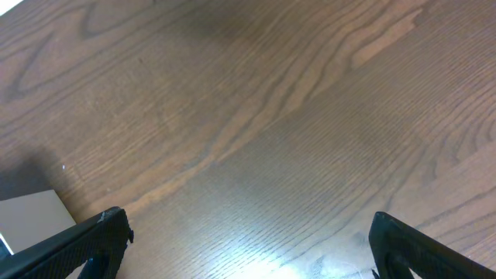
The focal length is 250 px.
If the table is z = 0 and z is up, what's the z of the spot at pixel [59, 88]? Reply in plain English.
Relative to the table, the height of the spot at pixel [59, 88] is 0.0 cm.
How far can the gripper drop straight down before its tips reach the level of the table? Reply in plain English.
The tool tip's height over the table is 24.5 cm.
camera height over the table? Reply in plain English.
The camera is 34.1 cm above the table.
